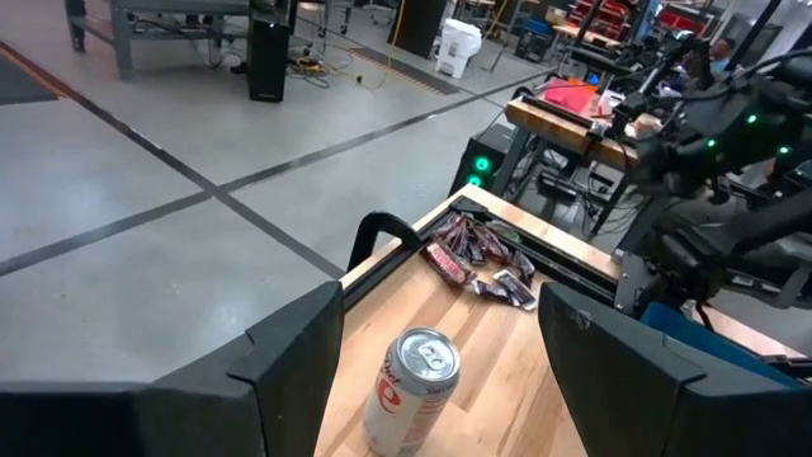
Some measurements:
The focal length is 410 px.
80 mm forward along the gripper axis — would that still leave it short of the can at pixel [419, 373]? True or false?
True

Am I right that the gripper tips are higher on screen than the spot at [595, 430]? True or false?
True.

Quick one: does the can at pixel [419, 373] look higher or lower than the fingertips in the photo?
In the photo, the can at pixel [419, 373] appears lower than the fingertips.

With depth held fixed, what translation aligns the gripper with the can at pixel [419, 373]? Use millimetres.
Move the gripper 2 mm to the left and 160 mm down.

